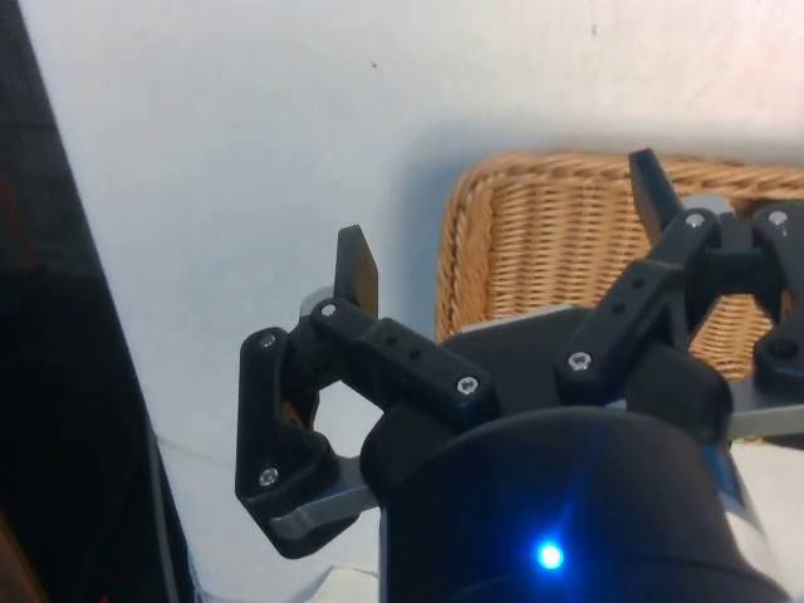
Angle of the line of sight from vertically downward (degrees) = 39
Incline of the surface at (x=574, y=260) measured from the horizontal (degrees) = 2
